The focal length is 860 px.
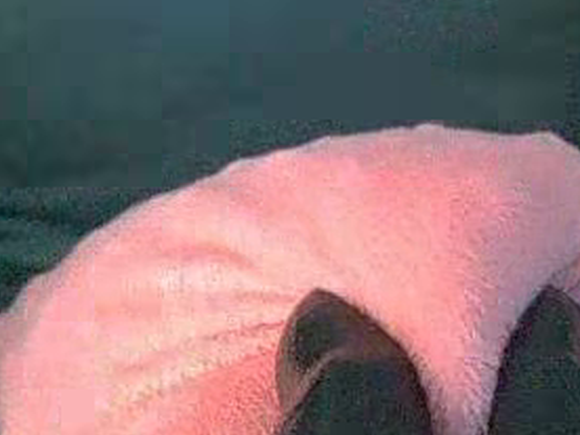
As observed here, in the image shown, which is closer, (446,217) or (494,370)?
(494,370)

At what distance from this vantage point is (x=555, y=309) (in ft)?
0.272

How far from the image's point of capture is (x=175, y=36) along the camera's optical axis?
497 mm

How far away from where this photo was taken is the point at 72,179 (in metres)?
0.516

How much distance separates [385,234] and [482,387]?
30 millimetres

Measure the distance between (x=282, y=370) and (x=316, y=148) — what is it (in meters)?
0.048

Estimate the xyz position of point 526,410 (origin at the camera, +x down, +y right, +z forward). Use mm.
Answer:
(16, 19, 67)

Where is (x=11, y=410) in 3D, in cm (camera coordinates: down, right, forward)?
(3.3, -4.7, 14.8)

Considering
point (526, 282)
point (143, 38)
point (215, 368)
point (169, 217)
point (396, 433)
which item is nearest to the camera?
point (396, 433)

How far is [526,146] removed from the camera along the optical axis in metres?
0.116

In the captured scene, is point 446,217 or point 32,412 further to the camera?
point 32,412

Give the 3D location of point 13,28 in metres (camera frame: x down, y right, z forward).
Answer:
(-0.102, -0.149, 0.488)

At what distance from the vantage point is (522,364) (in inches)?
2.87

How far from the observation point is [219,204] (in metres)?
0.133

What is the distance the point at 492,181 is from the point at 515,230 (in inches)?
0.40

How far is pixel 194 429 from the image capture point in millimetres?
111

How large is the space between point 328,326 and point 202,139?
1.425ft

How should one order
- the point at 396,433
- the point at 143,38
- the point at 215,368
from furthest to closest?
the point at 143,38, the point at 215,368, the point at 396,433

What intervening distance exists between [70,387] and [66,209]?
1.303 feet

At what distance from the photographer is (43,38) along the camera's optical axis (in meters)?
0.490

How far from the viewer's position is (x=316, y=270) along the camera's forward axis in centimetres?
10.8

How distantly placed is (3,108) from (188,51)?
109mm

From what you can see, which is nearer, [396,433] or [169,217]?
[396,433]
